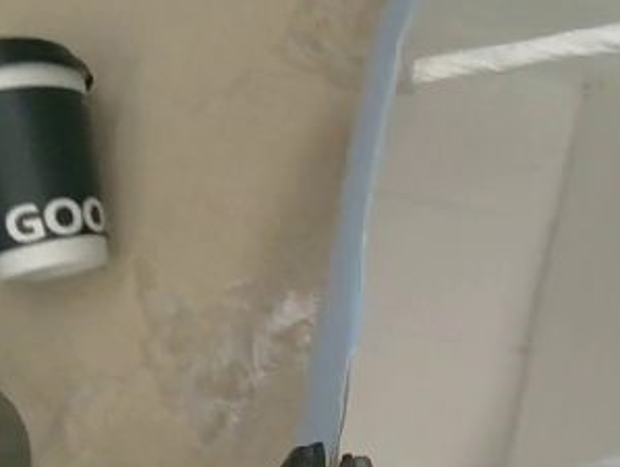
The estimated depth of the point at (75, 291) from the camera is 495 millimetres.
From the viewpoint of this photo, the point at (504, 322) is 245 millimetres away.
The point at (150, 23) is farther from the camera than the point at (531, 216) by 286 millimetres.
